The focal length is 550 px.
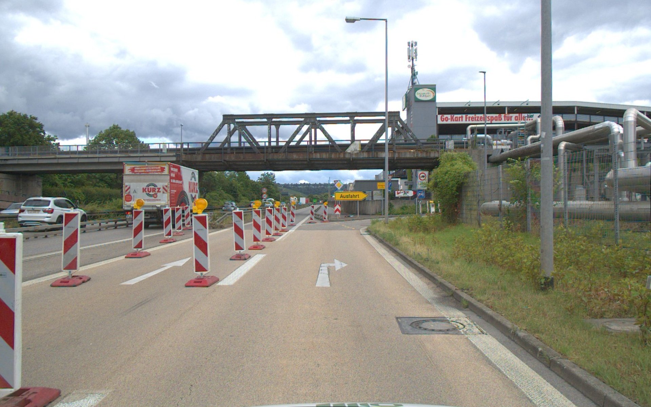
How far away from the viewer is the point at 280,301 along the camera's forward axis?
28.2ft

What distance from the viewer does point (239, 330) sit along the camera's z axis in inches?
264

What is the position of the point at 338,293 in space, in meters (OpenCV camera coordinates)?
(0.14, 1.52, 9.38)

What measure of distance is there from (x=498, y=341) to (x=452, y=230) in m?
18.7

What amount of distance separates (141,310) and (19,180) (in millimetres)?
73273

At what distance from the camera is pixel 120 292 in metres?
9.32

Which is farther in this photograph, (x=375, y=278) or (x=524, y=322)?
(x=375, y=278)

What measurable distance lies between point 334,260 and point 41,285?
718cm

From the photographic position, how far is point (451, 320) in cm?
729

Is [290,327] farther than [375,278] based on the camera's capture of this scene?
No

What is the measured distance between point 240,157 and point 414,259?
52.0m

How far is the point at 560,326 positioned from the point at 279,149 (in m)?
64.6

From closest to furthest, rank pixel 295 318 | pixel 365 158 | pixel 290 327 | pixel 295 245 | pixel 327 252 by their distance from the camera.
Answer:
pixel 290 327 → pixel 295 318 → pixel 327 252 → pixel 295 245 → pixel 365 158

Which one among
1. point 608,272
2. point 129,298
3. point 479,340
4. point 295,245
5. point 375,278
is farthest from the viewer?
point 295,245

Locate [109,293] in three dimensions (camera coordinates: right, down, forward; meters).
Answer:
(-3.76, 1.50, 9.27)

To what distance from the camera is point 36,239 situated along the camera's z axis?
2242 cm

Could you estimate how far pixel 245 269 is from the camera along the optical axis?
1254 cm

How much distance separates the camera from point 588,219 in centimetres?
1750

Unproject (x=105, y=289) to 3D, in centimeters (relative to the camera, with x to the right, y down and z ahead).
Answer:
(-400, 151, 974)

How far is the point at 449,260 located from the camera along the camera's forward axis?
43.2ft

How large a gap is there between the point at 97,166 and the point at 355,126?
1271 inches

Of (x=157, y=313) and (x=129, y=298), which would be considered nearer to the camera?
(x=157, y=313)

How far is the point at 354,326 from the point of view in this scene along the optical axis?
273 inches
